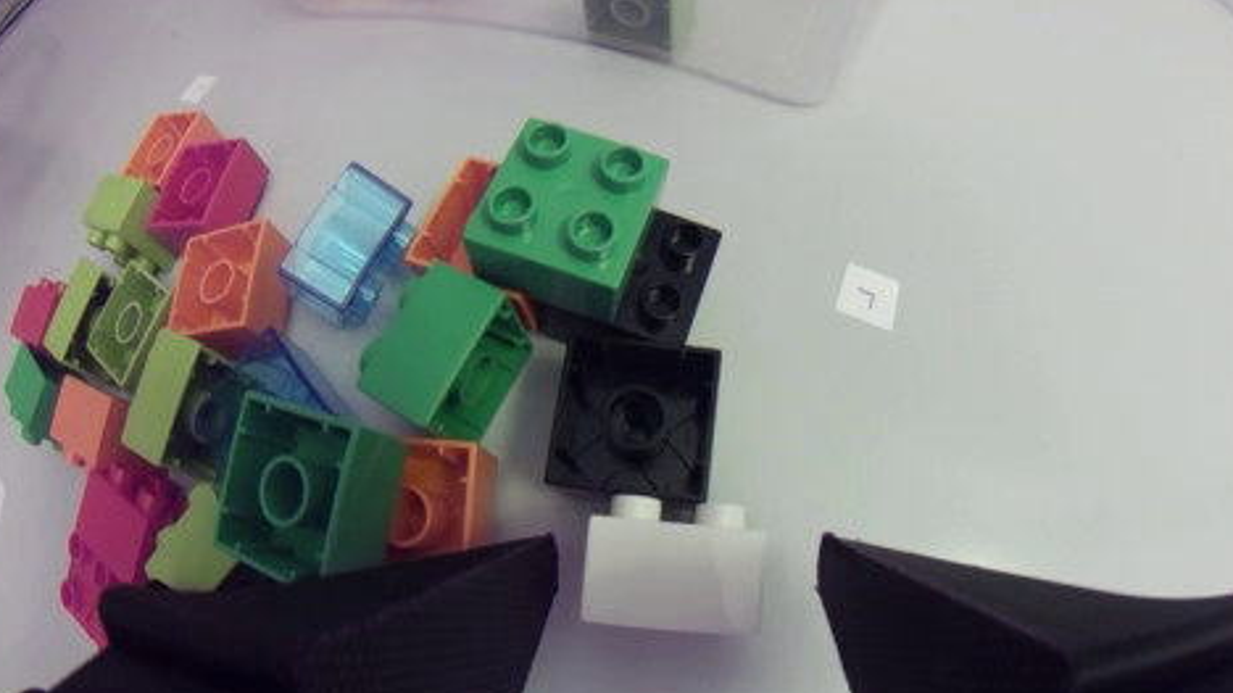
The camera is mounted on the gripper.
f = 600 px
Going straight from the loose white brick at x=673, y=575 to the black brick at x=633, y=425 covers 1.3 inches.
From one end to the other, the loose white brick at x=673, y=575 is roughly 1.2 inches.
